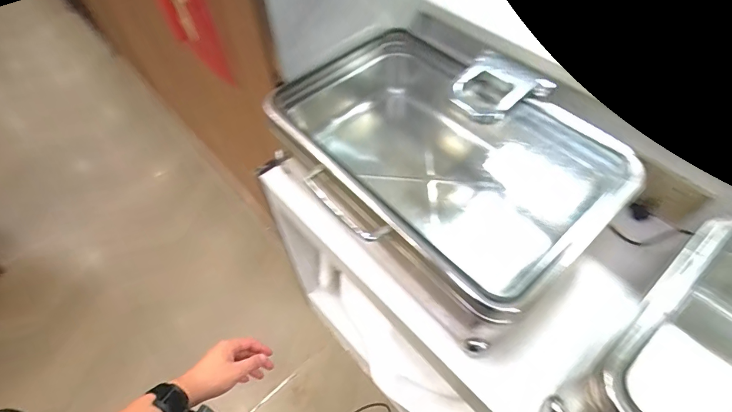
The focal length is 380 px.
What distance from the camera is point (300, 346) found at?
1.460m

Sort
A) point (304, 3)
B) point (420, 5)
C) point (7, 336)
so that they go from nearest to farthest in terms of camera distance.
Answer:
point (304, 3)
point (420, 5)
point (7, 336)

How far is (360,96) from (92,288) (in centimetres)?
133.9

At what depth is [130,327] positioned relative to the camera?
1495 millimetres

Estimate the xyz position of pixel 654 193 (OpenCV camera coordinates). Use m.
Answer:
(0.534, -0.023, 0.707)

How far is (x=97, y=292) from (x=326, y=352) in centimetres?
92.8

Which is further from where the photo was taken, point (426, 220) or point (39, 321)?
point (39, 321)

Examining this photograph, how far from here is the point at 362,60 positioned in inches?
31.36

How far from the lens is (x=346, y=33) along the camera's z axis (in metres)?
0.804

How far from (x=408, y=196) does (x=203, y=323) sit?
1172 millimetres

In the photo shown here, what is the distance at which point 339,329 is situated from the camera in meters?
1.319

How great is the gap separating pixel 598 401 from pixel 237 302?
1341mm

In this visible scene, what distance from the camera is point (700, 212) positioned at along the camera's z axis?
2.246 feet

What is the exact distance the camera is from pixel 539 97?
673mm

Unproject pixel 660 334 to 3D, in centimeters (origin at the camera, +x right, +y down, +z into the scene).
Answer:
(51.0, 22.2, 66.1)

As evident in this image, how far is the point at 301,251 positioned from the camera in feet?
3.657

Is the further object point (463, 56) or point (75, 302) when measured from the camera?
point (75, 302)

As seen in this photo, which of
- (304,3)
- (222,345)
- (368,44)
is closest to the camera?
(222,345)

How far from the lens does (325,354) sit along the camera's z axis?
1.340 m

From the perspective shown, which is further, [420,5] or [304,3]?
[420,5]

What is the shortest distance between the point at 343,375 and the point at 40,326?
1.163m

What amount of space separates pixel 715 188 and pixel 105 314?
1.875 metres

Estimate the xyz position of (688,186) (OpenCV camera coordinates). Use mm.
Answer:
(573, -34, 677)
